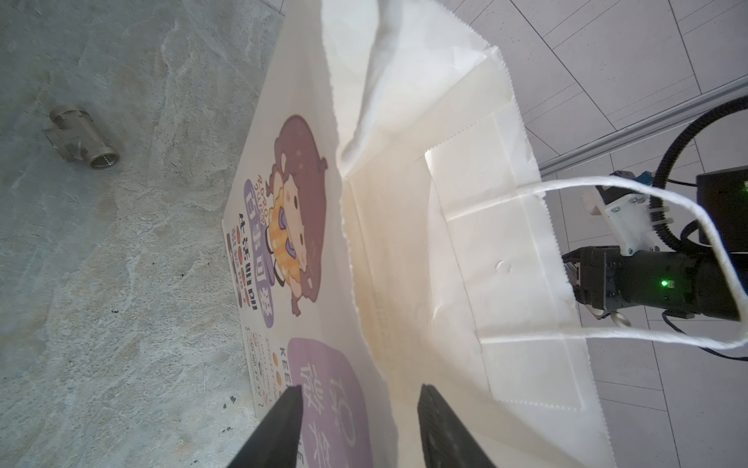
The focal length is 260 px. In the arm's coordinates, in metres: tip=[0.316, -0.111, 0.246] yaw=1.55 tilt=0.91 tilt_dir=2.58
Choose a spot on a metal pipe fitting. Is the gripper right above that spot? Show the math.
Metal pipe fitting: at (74, 135)
Spot straight below the gripper: (277, 366)
Error right in the image ≈ -0.158 m
Error up in the image ≈ 0.175 m
Image right, in the arm's axes = (cos(yaw), sin(yaw)) = (cos(1.55), sin(1.55)) = (0.021, 1.000)
Image up, in the arm's axes = (-sin(yaw), cos(yaw)) = (-1.000, 0.021)
Move = error right · image right + error up · image up = -0.158 · (0.021, 1.000) + 0.175 · (-1.000, 0.021) = (-0.178, -0.154) m
New position = tip + move = (0.316, -0.111) + (-0.178, -0.154) = (0.138, -0.265) m
Length of the move = √((-0.178)² + (-0.154)²) = 0.235 m
Lined up (within 0.02 m)? 0.235 ≥ 0.02, so no
